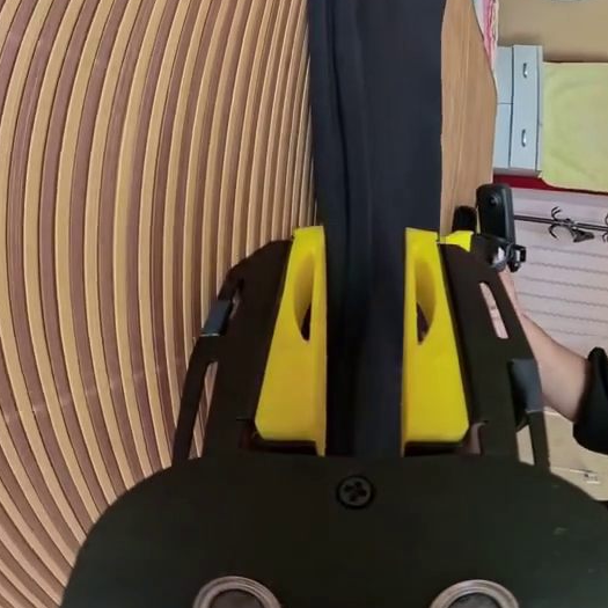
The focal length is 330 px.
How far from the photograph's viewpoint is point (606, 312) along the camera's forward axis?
5.685 feet

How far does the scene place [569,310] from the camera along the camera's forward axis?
1909mm

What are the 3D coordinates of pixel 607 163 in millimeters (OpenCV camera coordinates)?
(1884, -800, 1305)

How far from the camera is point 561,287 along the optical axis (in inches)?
74.54

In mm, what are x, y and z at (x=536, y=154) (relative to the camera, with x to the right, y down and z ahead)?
(1376, -852, 1457)

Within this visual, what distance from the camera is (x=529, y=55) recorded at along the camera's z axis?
1.26 meters

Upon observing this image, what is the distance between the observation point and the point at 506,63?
53.62 inches

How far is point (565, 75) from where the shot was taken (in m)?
1.26

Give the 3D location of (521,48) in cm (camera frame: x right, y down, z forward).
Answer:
(130.8, -155.4, 127.3)

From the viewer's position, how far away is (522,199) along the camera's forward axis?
72.81 inches

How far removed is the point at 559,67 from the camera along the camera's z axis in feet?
4.16

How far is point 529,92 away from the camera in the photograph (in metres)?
1.36
